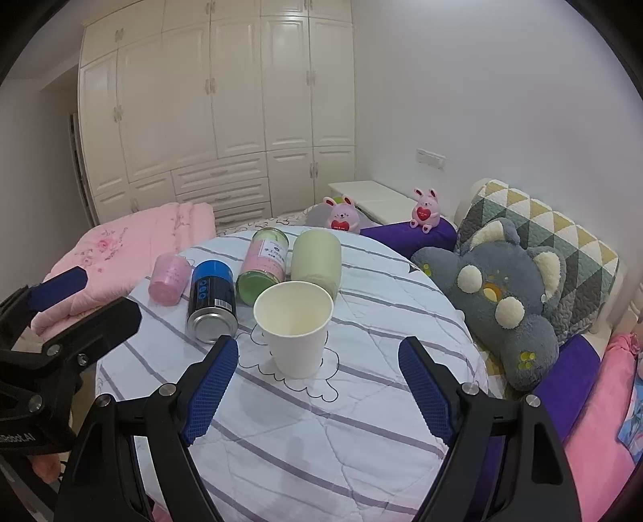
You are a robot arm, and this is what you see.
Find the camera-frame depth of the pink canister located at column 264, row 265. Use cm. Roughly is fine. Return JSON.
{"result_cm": 33}
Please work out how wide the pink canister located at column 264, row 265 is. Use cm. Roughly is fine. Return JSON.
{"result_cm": 6}
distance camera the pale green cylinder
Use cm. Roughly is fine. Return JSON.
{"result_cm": 33}
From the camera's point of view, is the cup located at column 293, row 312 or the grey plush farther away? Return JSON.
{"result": "grey plush"}
